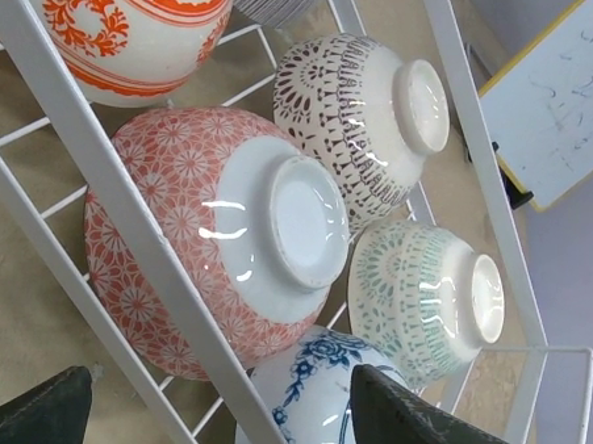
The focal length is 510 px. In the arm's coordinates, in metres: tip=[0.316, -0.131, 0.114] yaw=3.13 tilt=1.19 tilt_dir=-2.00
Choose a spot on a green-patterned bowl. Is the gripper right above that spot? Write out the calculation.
Green-patterned bowl: pixel (424, 296)
Going straight down, the gripper lands at: (220, 376)
Offset right in the image ≈ 0.153 m
Offset up in the image ≈ 0.044 m
Image right, in the arm's axes = (cos(yaw), sin(yaw)) = (cos(3.13), sin(3.13)) = (-1.000, 0.012)
Image up, in the arm's axes = (-sin(yaw), cos(yaw)) = (-0.012, -1.000)
Move = offset right × image right + offset up × image up = 0.153 × (-1.000, 0.012) + 0.044 × (-0.012, -1.000) = (-0.154, -0.042) m
Target = tip + move = (0.316, -0.131) + (-0.154, -0.042) = (0.162, -0.173) m
Distance to move = √((-0.154)² + (-0.042)²) = 0.160 m
Lined up (within 0.02 m)? 0.160 ≥ 0.02, so no
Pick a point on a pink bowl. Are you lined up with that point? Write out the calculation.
Pink bowl: pixel (232, 191)
Going straight down, the gripper lands at: (220, 376)
Offset right in the image ≈ 0.005 m
Offset up in the image ≈ 0.058 m
Image right, in the arm's axes = (cos(yaw), sin(yaw)) = (cos(3.13), sin(3.13)) = (-1.000, 0.012)
Image up, in the arm's axes = (-sin(yaw), cos(yaw)) = (-0.012, -1.000)
Move = offset right × image right + offset up × image up = 0.005 × (-1.000, 0.012) + 0.058 × (-0.012, -1.000) = (-0.006, -0.058) m
Target = tip + move = (0.316, -0.131) + (-0.006, -0.058) = (0.310, -0.189) m
Distance to move = √((-0.006)² + (-0.058)²) = 0.058 m
Lined up (within 0.02 m)? 0.058 ≥ 0.02, so no
